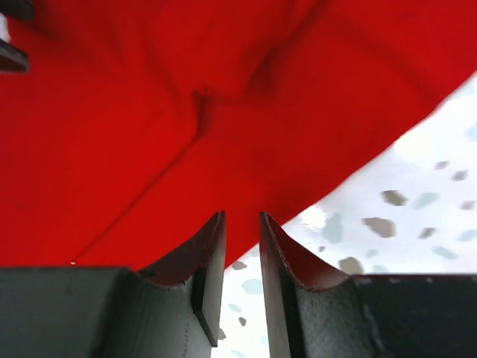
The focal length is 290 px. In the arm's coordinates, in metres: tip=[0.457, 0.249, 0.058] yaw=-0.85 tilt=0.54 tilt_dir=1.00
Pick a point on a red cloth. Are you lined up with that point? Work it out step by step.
Red cloth: at (159, 115)
Spot straight below the gripper: (253, 189)
Gap right in the image ≈ -0.054 m
Gap up in the image ≈ 0.046 m
Image right, in the arm's axes = (cos(yaw), sin(yaw)) = (cos(-0.85), sin(-0.85)) = (0.660, -0.751)
Image up, in the arm's axes = (-sin(yaw), cos(yaw)) = (0.751, 0.660)
Move = gap right * image right + gap up * image up = -0.054 * (0.660, -0.751) + 0.046 * (0.751, 0.660) = (-0.001, 0.071) m
Goal = tip + move = (0.457, 0.249) + (-0.001, 0.071) = (0.456, 0.320) m
Distance to move = sqrt((-0.001)^2 + 0.071^2) = 0.071 m
Lined up (within 0.02 m)? 0.071 >= 0.02, so no
